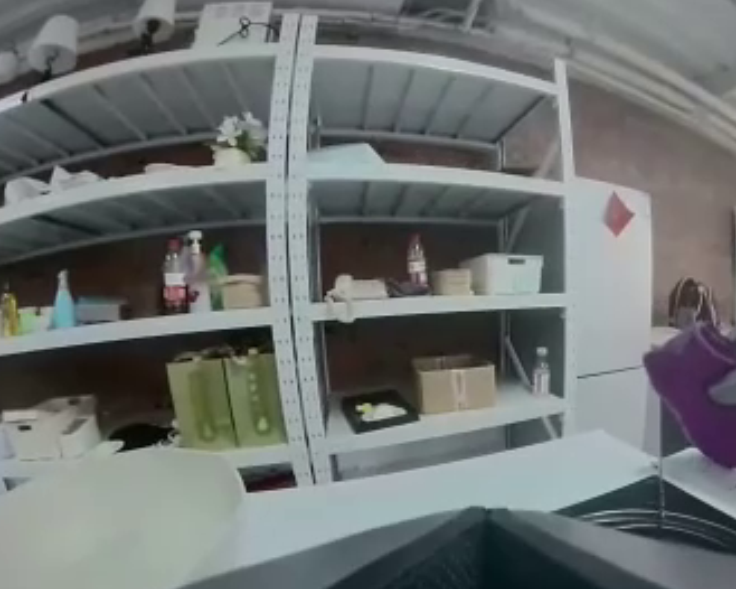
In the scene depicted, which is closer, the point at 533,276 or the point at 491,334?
the point at 533,276

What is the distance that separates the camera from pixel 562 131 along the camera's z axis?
111.6 cm

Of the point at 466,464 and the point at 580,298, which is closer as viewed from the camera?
the point at 466,464

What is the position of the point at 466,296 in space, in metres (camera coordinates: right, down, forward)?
(0.323, 0.003, 1.099)

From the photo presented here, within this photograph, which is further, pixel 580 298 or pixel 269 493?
pixel 580 298

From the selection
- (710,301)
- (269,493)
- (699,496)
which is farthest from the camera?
(710,301)

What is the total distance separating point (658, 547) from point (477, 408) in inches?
46.93

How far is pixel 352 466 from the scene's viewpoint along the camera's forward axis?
62.79 inches

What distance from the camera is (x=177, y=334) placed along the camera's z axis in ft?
5.31

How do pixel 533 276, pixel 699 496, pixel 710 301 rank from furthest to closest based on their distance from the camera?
1. pixel 710 301
2. pixel 533 276
3. pixel 699 496

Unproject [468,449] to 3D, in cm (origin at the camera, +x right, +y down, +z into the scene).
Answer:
(52.2, 85.0, 167.1)

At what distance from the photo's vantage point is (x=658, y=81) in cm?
161.0

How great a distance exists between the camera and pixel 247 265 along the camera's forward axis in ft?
5.42

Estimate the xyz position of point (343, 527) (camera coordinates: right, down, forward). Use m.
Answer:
(-0.041, 0.252, 0.330)

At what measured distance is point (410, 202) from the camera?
1409 mm

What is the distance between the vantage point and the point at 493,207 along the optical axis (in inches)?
56.73

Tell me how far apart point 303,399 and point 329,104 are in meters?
1.17

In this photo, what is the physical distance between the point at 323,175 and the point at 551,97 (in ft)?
3.22

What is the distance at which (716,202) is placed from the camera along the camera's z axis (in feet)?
6.50

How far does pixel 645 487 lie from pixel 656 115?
10.250ft

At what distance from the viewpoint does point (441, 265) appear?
1734 millimetres

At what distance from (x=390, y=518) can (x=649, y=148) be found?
2.94 meters

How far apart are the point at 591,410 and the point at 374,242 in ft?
4.29
